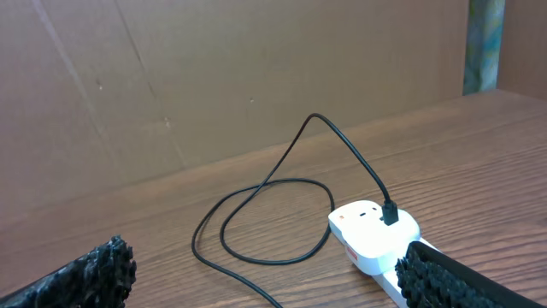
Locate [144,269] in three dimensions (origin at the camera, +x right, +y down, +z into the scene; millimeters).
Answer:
(-174, 159, 377)

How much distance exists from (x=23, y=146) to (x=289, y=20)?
2.060 feet

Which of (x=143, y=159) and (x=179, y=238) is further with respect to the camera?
(x=143, y=159)

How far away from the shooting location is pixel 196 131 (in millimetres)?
615

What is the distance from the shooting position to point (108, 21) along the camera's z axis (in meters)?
0.52

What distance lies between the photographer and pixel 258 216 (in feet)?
1.37

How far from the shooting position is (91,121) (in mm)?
588

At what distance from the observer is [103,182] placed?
644mm

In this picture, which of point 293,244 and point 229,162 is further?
point 229,162

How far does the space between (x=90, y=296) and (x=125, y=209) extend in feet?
1.74

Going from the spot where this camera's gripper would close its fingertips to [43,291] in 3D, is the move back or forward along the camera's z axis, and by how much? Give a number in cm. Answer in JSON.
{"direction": "back", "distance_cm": 3.4}

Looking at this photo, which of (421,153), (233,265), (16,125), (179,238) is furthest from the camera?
(16,125)

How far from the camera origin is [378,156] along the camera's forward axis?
48.1 cm

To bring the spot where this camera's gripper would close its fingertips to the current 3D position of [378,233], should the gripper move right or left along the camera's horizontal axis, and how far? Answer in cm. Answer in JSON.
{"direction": "right", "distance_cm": 10.3}

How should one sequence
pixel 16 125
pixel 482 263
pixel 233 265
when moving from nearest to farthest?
1. pixel 482 263
2. pixel 233 265
3. pixel 16 125

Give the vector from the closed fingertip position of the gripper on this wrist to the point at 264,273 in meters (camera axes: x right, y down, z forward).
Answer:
(-0.007, 0.105, 0.226)

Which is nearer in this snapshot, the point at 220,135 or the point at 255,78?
the point at 255,78

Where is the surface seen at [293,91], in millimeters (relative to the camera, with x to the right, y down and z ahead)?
(48, -133, 598)

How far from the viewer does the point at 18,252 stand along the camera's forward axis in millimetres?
495

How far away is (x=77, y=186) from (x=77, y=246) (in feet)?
0.76

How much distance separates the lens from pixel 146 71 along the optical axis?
22.00 inches

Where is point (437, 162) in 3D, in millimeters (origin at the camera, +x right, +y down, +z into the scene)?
(257, 14, 426)

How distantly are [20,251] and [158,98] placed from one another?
373mm

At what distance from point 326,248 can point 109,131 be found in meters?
0.52

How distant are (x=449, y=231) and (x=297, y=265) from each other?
17.6 cm

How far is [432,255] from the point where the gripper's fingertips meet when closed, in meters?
0.05

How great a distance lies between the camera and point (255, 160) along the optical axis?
593 mm
